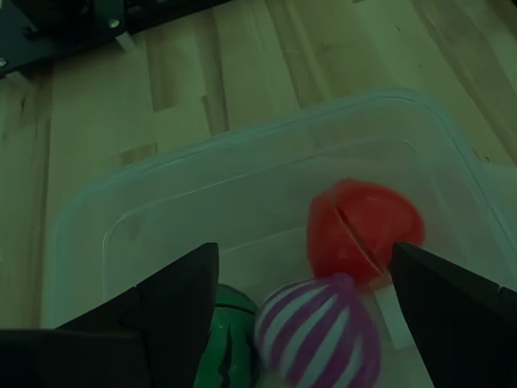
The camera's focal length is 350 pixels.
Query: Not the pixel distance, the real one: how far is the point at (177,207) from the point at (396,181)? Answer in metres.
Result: Looks like 0.144 m.
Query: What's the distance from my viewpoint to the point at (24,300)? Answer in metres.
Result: Somewhere near 0.244 m.
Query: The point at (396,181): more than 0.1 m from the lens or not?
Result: yes
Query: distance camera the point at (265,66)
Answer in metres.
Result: Maybe 0.284 m.
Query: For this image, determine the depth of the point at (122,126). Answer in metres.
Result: It's about 0.291 m away.
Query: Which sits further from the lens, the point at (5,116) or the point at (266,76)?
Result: It would be the point at (5,116).
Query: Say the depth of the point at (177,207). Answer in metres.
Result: Looks like 0.242 m.
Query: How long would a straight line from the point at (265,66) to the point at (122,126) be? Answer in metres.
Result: Roughly 0.126 m.
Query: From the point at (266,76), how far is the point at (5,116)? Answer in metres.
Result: Just about 0.242 m.
